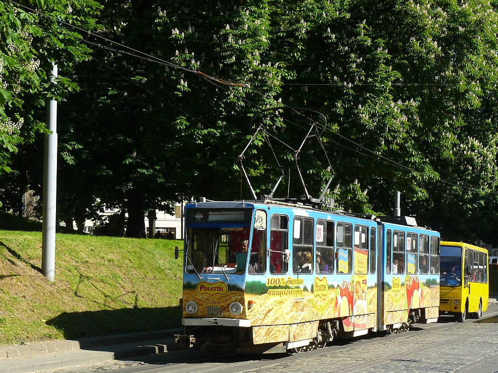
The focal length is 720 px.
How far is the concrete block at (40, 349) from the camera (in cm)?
1353.1
